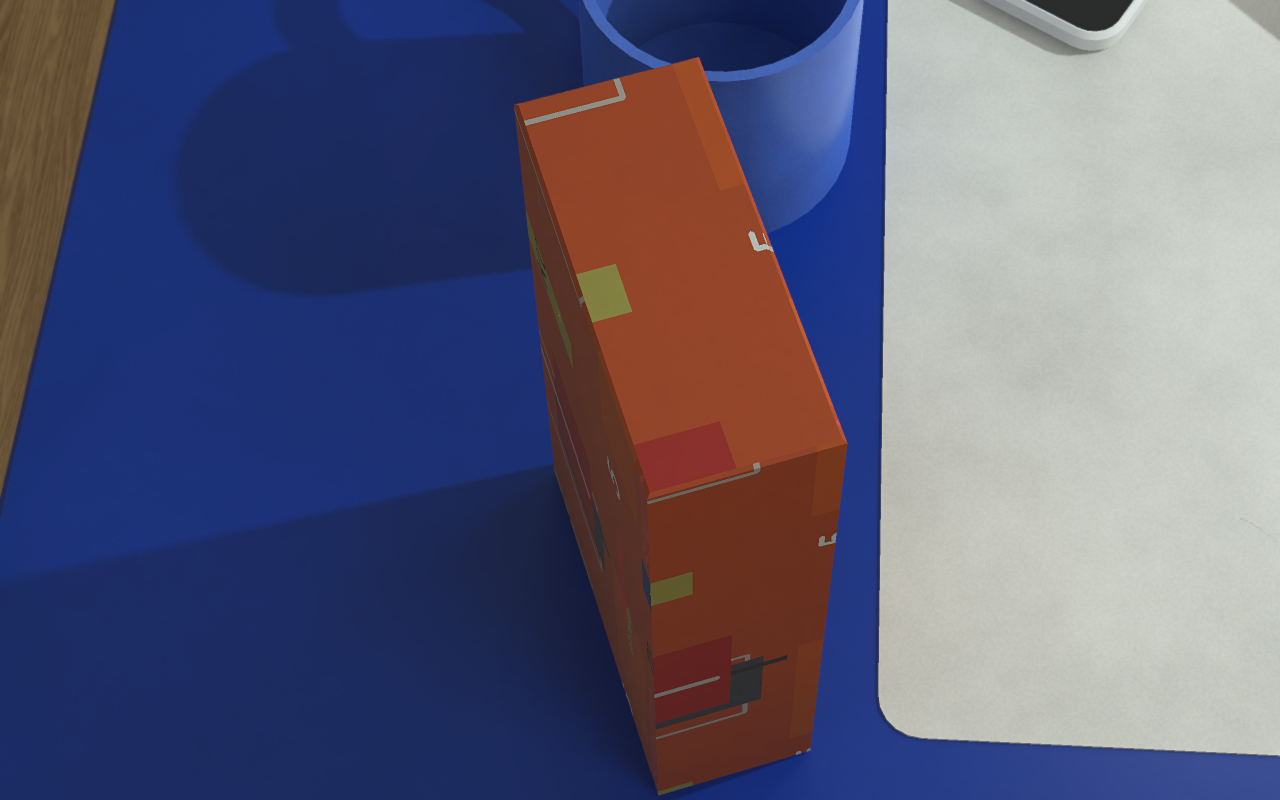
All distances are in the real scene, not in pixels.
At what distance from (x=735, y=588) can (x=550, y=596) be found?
134 mm

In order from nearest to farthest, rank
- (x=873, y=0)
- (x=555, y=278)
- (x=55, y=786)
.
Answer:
(x=555, y=278) < (x=55, y=786) < (x=873, y=0)

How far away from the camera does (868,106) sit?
0.708 meters

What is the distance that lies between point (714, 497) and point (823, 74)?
0.647 ft

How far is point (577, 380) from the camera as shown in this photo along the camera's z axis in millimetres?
530

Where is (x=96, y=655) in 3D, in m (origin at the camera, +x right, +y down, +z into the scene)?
(-0.139, 0.065, 0.633)

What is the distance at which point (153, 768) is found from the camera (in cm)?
61.8

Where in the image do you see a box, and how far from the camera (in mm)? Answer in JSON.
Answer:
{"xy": [682, 419], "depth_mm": 470}

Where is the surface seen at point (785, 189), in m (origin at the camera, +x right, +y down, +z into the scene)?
(0.040, -0.057, 0.673)

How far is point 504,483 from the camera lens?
65.4cm

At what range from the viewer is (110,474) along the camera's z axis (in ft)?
2.156

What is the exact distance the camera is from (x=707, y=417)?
470 millimetres

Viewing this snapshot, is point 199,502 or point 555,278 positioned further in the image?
point 199,502

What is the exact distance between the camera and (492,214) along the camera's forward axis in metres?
0.693

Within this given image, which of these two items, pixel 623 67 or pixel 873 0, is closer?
pixel 623 67

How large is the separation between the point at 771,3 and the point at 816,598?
0.765ft

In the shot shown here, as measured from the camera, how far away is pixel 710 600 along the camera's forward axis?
51.4cm

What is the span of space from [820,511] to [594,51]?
0.195 metres
